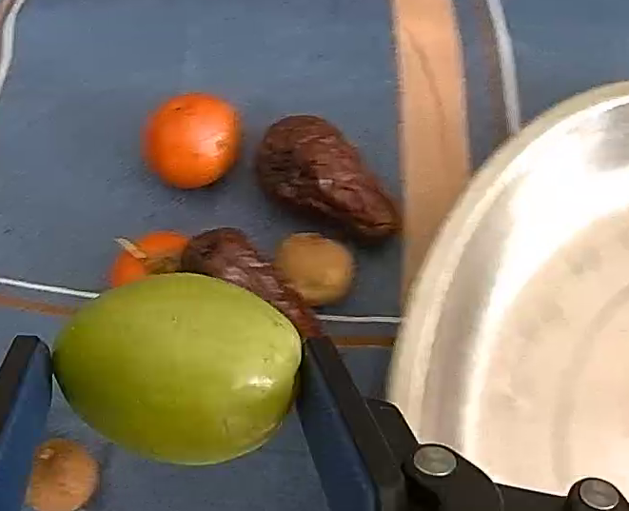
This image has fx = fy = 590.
Check if point (174, 57) is closer to camera than point (485, 395).
Answer: no
Can you tell how far point (619, 262) is from the camera, in centimeters? Round it.
Answer: 19 cm
Please report the distance between the lens and point (296, 192). Use centimeters. Round it.
Answer: 19 cm
What's the distance to point (14, 255) from the camera position, in centimeters? Round it.
Answer: 21 cm
